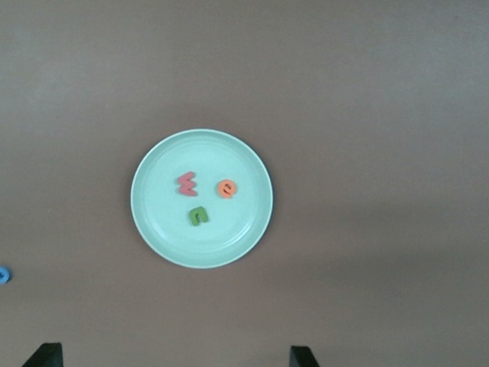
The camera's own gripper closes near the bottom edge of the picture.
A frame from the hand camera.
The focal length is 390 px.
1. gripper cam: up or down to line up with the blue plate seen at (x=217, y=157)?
Direction: up.
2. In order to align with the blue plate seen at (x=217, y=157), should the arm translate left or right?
For the blue plate seen at (x=217, y=157), it's right.
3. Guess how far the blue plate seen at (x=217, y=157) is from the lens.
Estimated at 54.6 cm.
